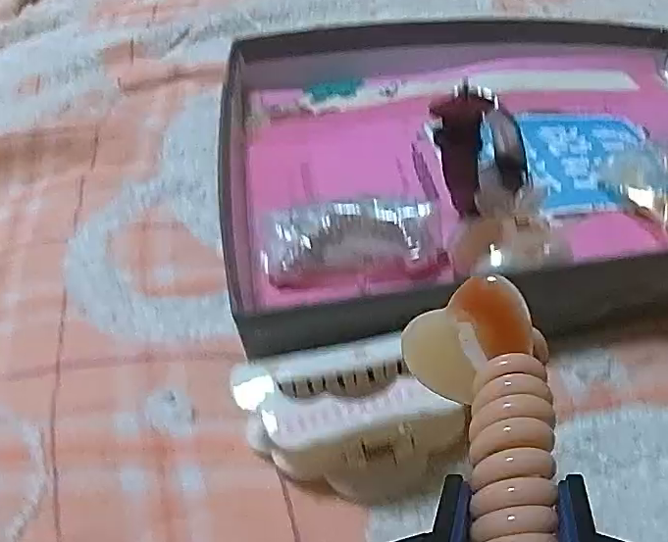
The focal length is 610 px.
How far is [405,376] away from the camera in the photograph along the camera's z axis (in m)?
0.17

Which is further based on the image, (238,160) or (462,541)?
(238,160)

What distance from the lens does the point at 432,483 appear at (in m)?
0.17

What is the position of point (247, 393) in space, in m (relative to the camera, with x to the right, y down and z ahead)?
(-0.026, 0.034, 0.171)

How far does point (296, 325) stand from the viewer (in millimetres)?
178

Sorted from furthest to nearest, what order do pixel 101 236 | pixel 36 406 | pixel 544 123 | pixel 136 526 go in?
pixel 544 123 → pixel 101 236 → pixel 36 406 → pixel 136 526

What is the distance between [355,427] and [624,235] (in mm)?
158

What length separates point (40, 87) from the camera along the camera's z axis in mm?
401

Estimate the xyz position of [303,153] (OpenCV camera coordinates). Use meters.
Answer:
(-0.017, -0.059, 0.302)

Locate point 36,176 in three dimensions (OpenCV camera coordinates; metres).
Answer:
(-0.168, -0.055, 0.305)

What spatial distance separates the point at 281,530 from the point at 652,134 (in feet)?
0.96

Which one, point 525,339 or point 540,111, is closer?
point 525,339

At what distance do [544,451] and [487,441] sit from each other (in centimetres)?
1.2

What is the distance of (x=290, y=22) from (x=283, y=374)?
353 mm

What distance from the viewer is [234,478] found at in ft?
0.58

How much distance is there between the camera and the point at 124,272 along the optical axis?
0.25 meters

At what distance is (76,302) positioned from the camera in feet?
0.79

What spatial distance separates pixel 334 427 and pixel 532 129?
0.21m

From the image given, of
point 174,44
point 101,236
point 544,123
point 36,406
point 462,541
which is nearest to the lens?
point 462,541

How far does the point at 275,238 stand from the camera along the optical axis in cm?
23.3

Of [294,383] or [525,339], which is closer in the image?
[525,339]

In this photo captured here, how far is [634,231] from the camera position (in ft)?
0.81

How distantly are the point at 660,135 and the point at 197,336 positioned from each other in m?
0.27
